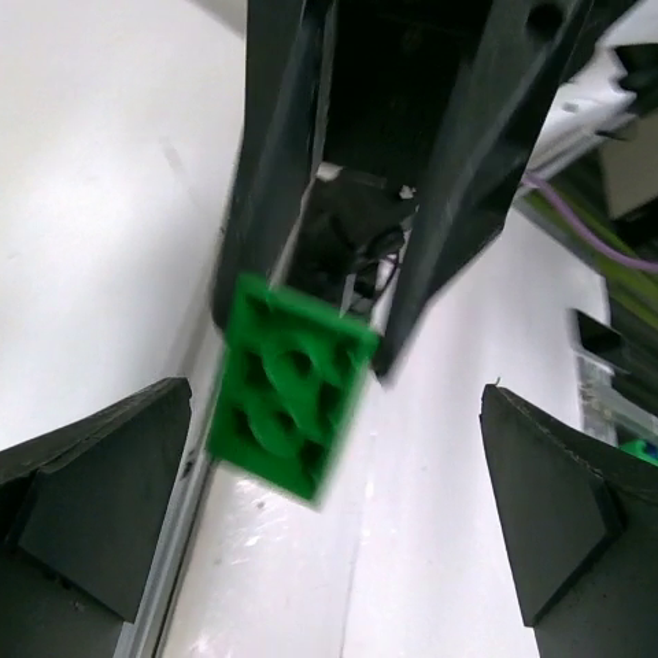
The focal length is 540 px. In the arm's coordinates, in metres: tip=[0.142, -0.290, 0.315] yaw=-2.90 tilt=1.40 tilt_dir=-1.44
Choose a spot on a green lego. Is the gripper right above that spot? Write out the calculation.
Green lego: at (296, 357)
Spot straight below the gripper: (97, 523)
Error right in the picture ~ -0.021 m, after correcting for the viewing angle (in raw pixels, the point is right of the landing spot)
Error up in the picture ~ -0.002 m
Picture right, in the arm's axes = (cos(yaw), sin(yaw)) = (cos(-2.90), sin(-2.90)) = (-0.971, -0.239)
Picture up, in the arm's axes = (-sin(yaw), cos(yaw)) = (0.239, -0.971)
Move = error right * picture right + error up * picture up = -0.021 * (-0.971, -0.239) + (-0.002) * (0.239, -0.971) = (0.020, 0.007) m
Target = tip + move = (0.142, -0.290) + (0.020, 0.007) = (0.162, -0.283) m
Length of the move = sqrt(0.020**2 + 0.007**2) = 0.021 m
Lined up (within 0.02 m)? 0.021 >= 0.02, so no
